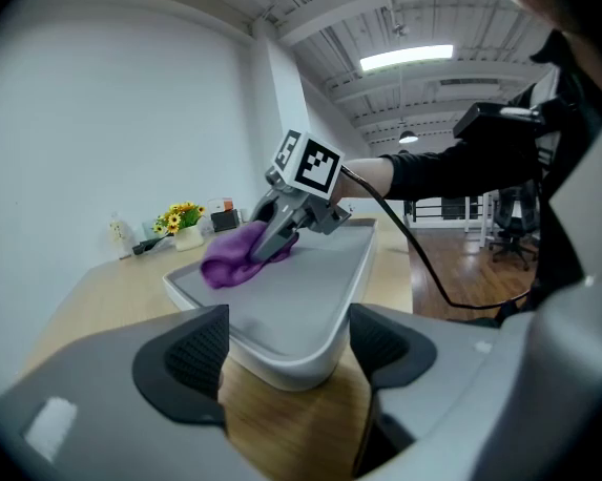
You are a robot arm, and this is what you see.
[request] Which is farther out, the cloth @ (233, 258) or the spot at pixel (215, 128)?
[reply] The spot at pixel (215, 128).
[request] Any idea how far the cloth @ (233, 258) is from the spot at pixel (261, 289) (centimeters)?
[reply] 5.4 cm.
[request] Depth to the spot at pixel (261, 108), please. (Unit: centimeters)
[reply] 110.9 cm.
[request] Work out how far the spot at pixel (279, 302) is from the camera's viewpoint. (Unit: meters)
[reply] 0.151 m.
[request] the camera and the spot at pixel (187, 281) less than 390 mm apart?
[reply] Yes.
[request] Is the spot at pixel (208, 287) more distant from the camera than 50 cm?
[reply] No.
